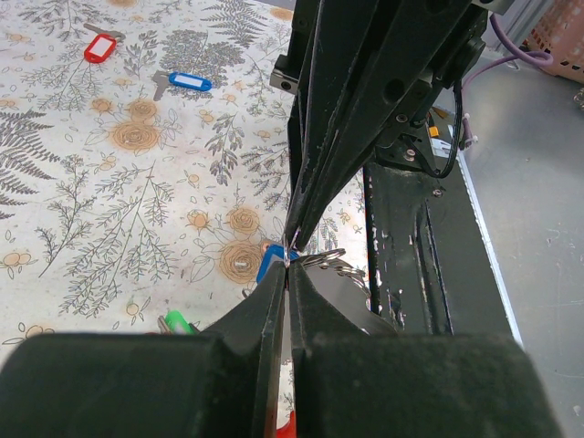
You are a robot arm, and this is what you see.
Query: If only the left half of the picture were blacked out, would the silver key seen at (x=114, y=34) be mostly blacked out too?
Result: yes
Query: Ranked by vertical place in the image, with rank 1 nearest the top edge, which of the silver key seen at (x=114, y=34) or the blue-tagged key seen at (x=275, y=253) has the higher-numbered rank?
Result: the blue-tagged key
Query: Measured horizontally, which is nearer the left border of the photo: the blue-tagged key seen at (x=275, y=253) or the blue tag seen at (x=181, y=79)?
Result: the blue tag
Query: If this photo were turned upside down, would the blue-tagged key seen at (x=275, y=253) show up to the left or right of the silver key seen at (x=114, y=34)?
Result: left
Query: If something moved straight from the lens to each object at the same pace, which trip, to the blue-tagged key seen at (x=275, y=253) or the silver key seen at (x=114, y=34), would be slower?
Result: the silver key
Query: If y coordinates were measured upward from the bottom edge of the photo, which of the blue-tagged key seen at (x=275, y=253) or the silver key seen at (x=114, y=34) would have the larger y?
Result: the silver key
